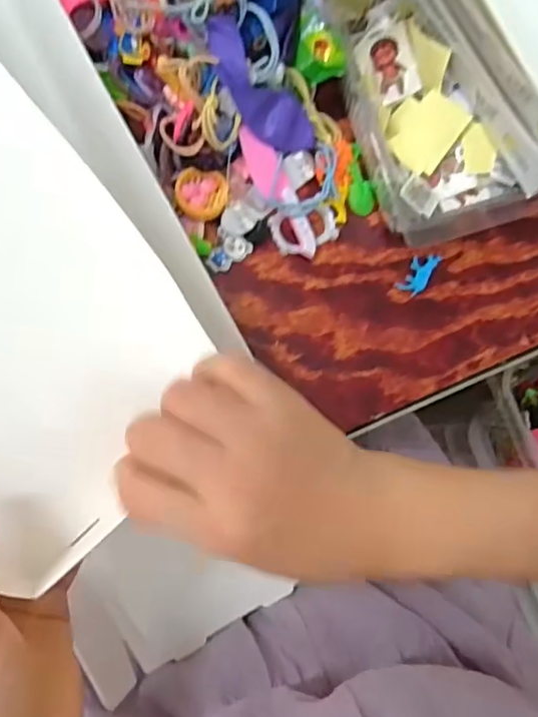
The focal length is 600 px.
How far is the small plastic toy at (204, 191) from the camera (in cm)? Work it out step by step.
Edge pixels: (199, 169), (199, 222)
Physical size: about 3.4 cm
Size in pixels = 222 - 169 = 53 px
Distance from the camera = focal length * physical size / size in pixels = 600 * 3.4 / 53 = 38.5 cm
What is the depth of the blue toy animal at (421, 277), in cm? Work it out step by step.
Edge pixels: (435, 254), (410, 295)
Physical size: about 3.3 cm
Size in pixels = sqrt((435 - 410)^2 + (295 - 254)^2) = 48 px
Distance from the camera = focal length * physical size / size in pixels = 600 * 3.3 / 48 = 41.2 cm
